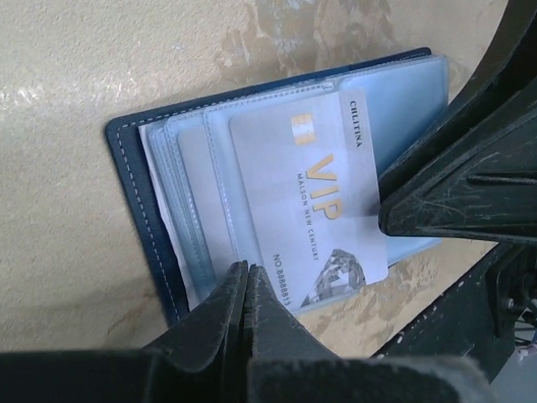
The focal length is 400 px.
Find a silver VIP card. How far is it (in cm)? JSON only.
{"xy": [305, 152], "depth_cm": 15.2}
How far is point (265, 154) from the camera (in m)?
0.148
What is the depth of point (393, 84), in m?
0.164
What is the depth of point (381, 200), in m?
0.166
